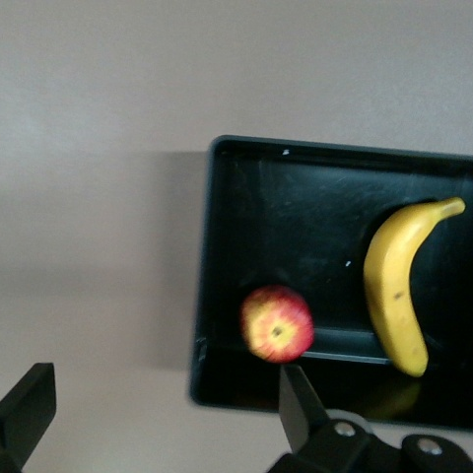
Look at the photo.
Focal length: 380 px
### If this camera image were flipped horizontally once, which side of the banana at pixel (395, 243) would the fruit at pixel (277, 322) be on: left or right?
Right

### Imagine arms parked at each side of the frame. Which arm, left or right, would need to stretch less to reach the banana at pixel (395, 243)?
Right

